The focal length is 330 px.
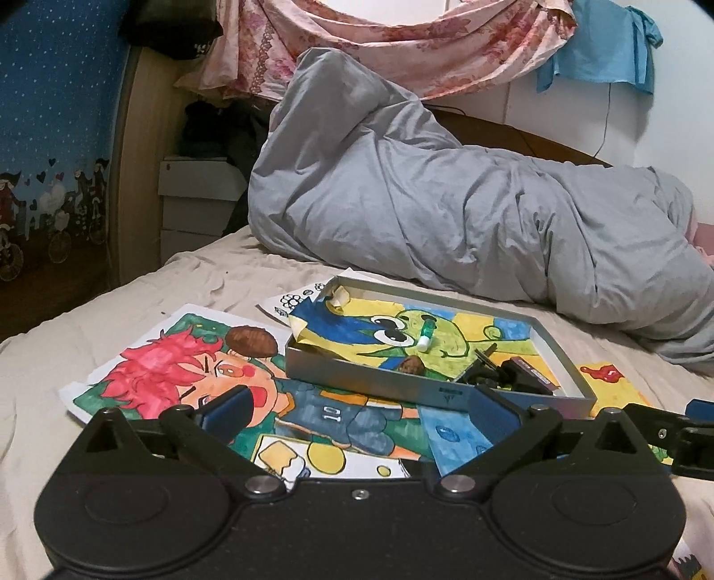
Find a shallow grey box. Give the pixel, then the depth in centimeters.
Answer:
[371,385], 32.2 centimeters

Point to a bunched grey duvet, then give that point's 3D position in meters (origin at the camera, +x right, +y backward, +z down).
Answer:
[446, 201], at (0.187, -0.683, -0.231)

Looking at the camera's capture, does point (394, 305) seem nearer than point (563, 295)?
Yes

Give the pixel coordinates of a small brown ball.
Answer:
(411,365)

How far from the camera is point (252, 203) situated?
0.722m

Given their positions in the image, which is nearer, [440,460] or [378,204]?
[440,460]

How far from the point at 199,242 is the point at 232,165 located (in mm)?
308

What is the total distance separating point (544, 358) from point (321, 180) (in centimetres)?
61.6

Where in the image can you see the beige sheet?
(67, 339)

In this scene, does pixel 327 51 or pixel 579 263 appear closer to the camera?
pixel 579 263

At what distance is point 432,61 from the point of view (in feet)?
3.186

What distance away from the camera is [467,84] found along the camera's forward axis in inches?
39.76

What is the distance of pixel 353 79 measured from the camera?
773mm

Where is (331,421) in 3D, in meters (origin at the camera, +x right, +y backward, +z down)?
(-0.026, -0.286, 0.101)

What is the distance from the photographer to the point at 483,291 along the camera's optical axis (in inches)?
26.81

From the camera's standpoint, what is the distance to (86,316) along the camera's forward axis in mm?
336

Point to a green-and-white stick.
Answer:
[426,335]

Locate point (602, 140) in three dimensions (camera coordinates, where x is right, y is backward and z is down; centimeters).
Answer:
(110.1, -108.1, -76.3)

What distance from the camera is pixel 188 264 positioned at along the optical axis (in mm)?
569

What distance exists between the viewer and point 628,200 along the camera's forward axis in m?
0.597

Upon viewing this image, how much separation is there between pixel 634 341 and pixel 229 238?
1043 mm

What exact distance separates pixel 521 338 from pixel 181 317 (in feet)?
1.686
